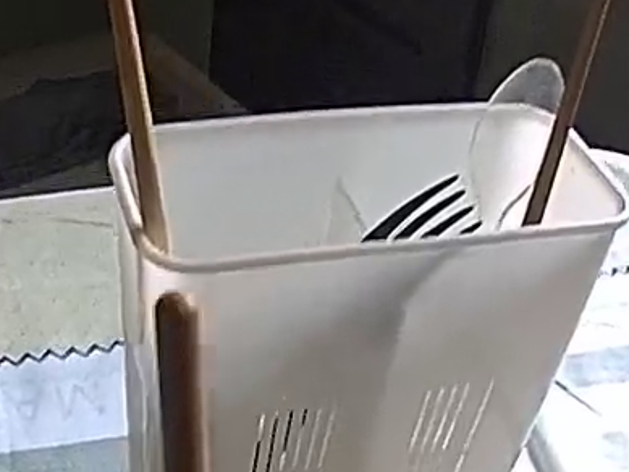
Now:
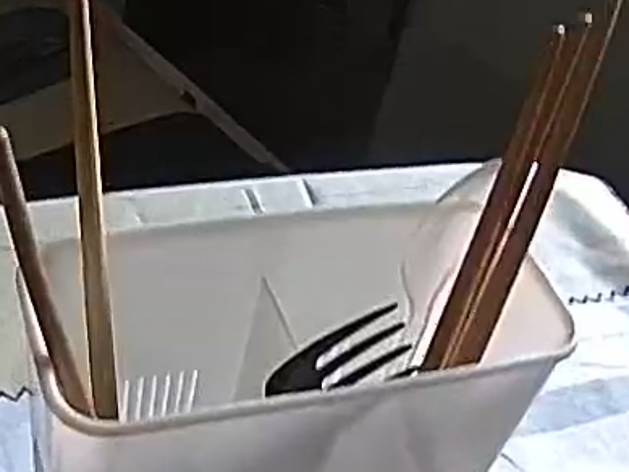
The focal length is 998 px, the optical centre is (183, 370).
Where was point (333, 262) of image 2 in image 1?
[403, 165]
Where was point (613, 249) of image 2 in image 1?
out of view
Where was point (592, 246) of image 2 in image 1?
out of view
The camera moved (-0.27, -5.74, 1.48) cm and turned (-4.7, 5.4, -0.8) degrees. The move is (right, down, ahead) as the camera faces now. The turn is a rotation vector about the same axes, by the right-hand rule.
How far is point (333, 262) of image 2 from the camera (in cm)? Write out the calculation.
In image 1: (403, 165)
Lens distortion: too large to triangulate
Depth ≈ 28.5 cm
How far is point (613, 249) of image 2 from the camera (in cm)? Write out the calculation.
In image 1: out of view, so can't triangulate
Depth ≈ 52.9 cm
